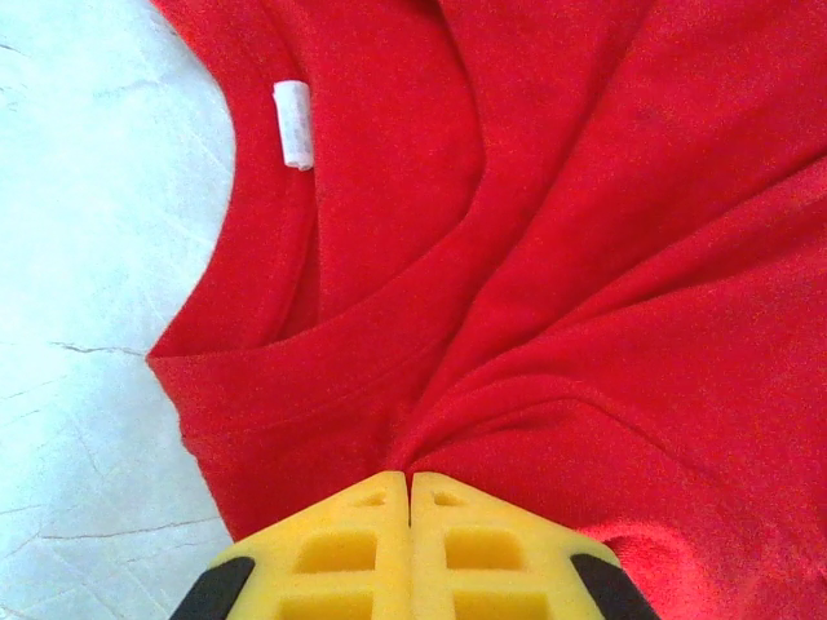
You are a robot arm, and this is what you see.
What's the real length of the small white neck label at 291,93, longest dimension (m)? Number only.
0.027
How far from the red cloth at 538,284 is the small white neck label at 291,93 (m)? Number only.
0.095
Quick one: depth of the red cloth at 538,284 (m)? Number only.
0.144
What is the depth value of the small white neck label at 291,93 (m)? Number only.
0.155
